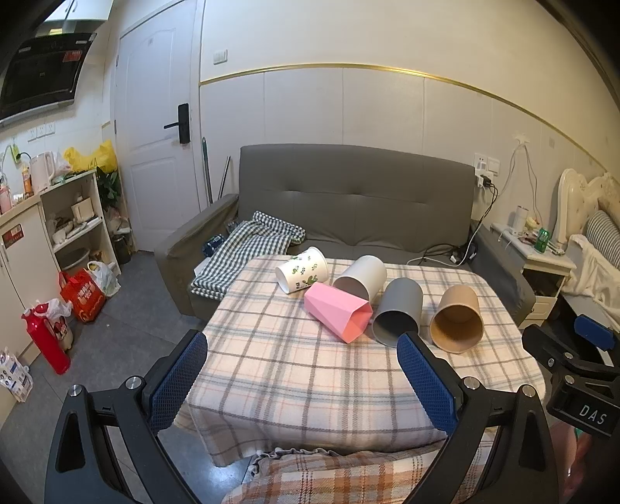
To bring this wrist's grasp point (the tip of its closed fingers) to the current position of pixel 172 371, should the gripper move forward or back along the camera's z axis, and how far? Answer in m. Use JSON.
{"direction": "back", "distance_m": 0.058}

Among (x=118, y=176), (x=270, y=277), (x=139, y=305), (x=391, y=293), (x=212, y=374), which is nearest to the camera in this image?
(x=212, y=374)

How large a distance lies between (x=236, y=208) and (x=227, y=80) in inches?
28.99

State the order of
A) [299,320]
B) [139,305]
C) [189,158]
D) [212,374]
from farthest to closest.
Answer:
[189,158] > [139,305] > [299,320] > [212,374]

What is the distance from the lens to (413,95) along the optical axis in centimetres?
81.7

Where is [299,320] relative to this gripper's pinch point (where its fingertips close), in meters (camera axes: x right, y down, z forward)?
(-0.002, 0.053, 0.248)

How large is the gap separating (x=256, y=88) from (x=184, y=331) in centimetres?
125.0

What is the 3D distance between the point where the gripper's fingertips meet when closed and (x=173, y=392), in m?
0.078

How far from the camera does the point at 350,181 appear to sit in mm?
996

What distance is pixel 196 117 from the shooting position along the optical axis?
1.081m

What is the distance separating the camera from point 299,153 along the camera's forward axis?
1006 mm

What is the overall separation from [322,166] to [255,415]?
0.999 metres

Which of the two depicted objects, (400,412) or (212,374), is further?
(212,374)

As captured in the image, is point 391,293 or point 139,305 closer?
point 391,293

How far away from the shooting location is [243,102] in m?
1.004

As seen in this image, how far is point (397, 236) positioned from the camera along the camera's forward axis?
40.37 inches

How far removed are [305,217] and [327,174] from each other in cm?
22.3

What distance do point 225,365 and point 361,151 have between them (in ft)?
3.232

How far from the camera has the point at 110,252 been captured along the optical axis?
1330 mm

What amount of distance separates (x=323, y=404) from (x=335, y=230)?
90.6 centimetres

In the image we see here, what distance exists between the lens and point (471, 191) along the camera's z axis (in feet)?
2.845

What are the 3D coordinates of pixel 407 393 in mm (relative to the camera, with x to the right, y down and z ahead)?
(135, 162, 250)

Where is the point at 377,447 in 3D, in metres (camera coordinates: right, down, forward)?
(0.088, 0.210, 0.205)

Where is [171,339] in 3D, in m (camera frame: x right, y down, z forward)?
(-0.599, 0.340, 0.948)

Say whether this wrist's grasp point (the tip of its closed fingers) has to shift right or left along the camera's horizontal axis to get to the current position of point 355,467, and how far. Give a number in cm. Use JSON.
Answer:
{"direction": "right", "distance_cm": 5.4}

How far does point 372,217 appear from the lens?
1.025 m

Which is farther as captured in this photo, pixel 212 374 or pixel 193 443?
pixel 193 443
